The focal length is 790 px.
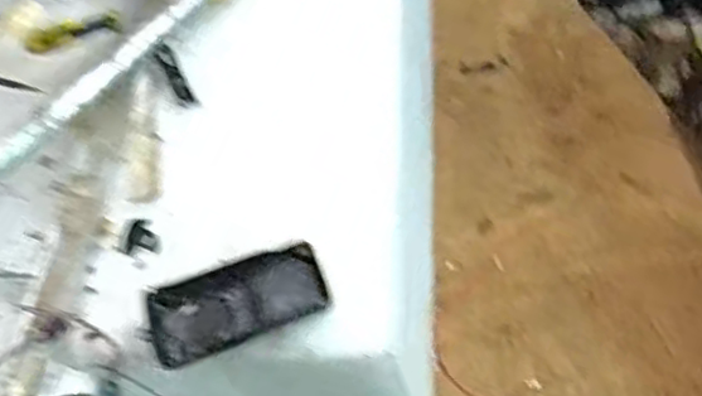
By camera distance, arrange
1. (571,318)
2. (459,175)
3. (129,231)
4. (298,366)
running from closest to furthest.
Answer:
(298,366)
(129,231)
(571,318)
(459,175)

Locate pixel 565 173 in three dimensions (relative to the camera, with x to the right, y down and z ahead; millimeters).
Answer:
(260, -32, 980)

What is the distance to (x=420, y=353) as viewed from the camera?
780 millimetres

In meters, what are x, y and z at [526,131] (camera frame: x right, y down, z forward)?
(0.222, -0.086, 1.018)

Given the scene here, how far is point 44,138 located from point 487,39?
673mm

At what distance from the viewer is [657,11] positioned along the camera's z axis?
3.770 feet

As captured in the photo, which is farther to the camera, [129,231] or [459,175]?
[459,175]

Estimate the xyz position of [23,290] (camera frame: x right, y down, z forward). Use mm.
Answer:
(-228, 64, 543)

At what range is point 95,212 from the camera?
0.582 m

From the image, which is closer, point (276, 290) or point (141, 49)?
point (276, 290)

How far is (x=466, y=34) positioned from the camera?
3.577ft

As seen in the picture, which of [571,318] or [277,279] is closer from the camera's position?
[277,279]

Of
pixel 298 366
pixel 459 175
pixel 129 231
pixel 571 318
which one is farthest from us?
pixel 459 175

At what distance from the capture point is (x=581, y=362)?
2.670 feet

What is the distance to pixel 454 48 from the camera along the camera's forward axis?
107.7 cm

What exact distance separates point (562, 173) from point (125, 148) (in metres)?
0.564

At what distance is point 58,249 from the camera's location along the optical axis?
0.569 meters

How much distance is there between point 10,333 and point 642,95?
2.759 feet

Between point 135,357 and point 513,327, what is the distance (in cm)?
44.0

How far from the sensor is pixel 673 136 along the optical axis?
1.011m

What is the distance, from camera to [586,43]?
1104 millimetres

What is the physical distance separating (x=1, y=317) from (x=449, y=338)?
0.454 meters

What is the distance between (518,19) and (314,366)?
2.438 ft
